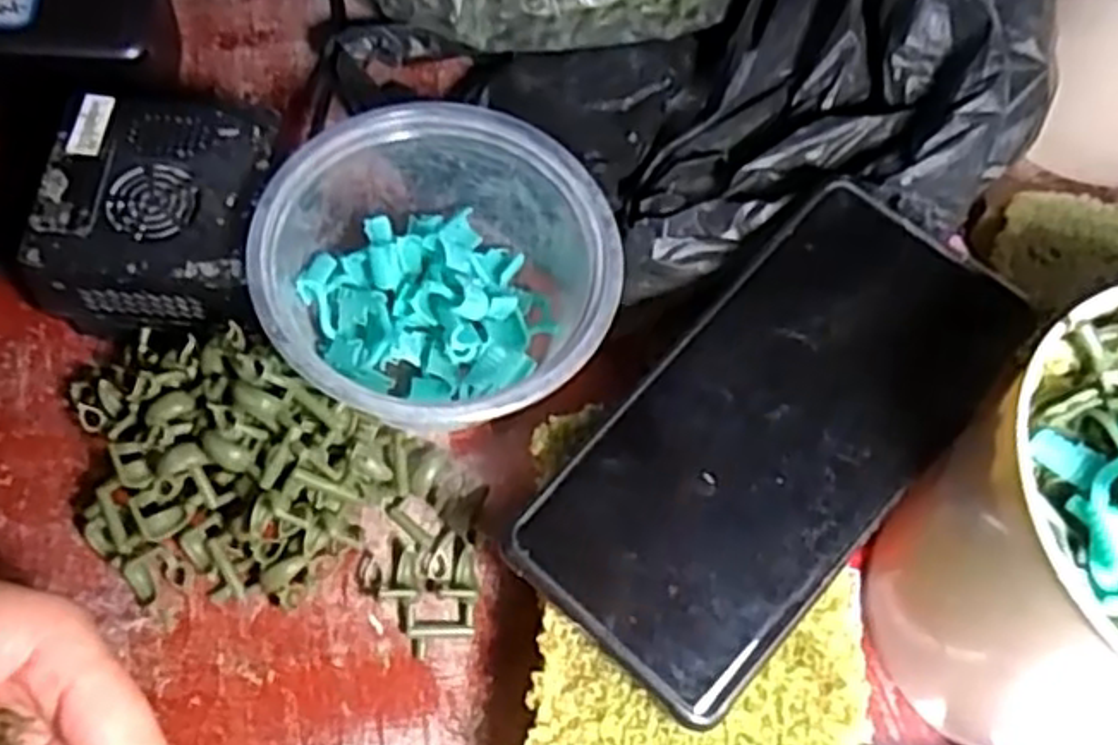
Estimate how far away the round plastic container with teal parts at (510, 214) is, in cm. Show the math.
Opposite edges: (245, 267), (624, 267)
Actual size across the line of sight ~ 13.1 cm
Size in the image = 624 - 245 = 379 px
Focal length ~ 970 px
Depth = focal length * actual size / size in the image = 970 * 13.1 / 379 = 33.5 cm
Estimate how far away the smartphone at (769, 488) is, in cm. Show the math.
Opposite edges: (937, 243), (600, 647)
Actual size across the line of sight ~ 15.4 cm
Size in the image = sqrt((937 - 600)**2 + (647 - 243)**2) = 526 px
Depth = focal length * actual size / size in the image = 970 * 15.4 / 526 = 28.4 cm
